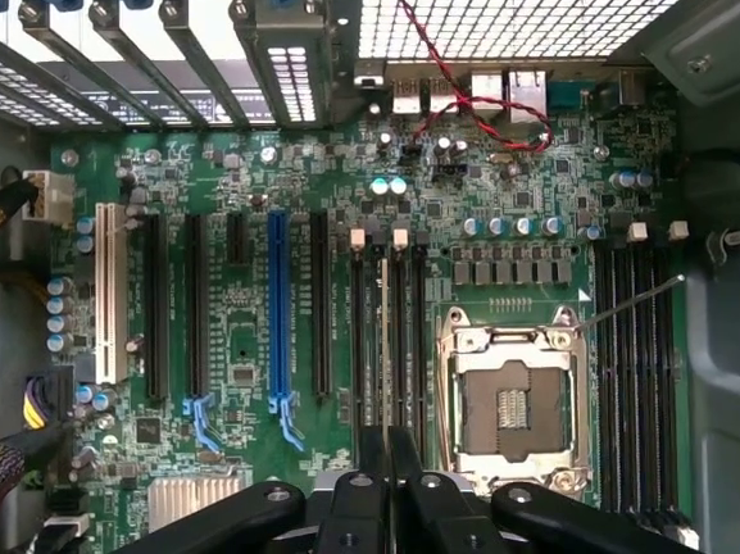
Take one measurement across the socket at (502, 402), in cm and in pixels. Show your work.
Real span ≈ 7.7 cm
Edges: (439, 402), (589, 402)
Apparent span = 589 − 439 = 150 px
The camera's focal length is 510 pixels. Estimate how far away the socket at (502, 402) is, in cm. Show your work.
Distance from the camera = focal length × real span ÷ apparent span = 510 × 7.7 ÷ 150 = 26.2 cm
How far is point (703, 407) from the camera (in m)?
0.248
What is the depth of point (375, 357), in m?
0.253
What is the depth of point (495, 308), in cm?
25.6
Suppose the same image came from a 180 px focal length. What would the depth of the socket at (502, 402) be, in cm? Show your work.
Distance from the camera = focal length × real span ÷ apparent span = 180 × 7.7 ÷ 150 = 9.2 cm
